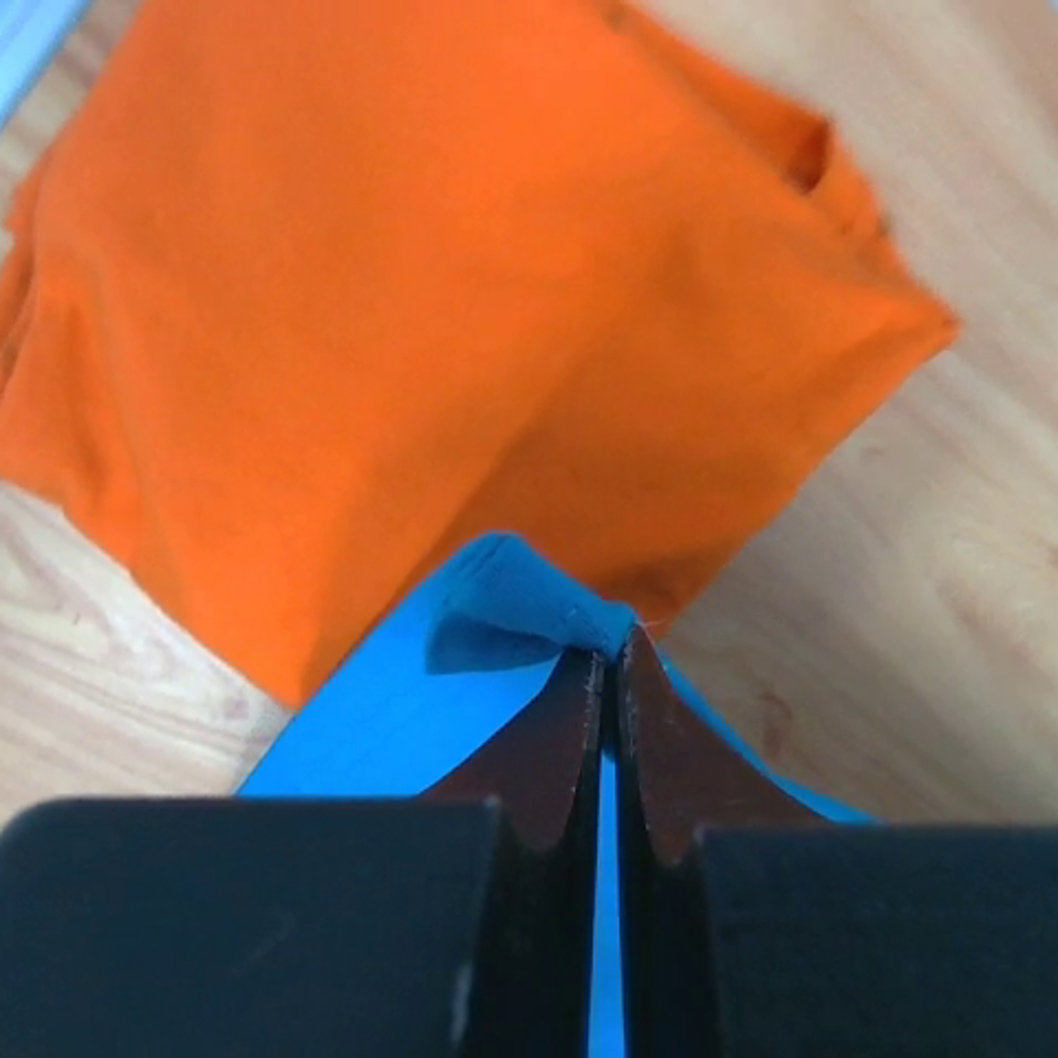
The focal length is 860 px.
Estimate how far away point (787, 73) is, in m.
0.26
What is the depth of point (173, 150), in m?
0.20
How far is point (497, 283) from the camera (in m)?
0.23
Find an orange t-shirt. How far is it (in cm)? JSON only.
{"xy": [424, 309], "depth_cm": 22.4}
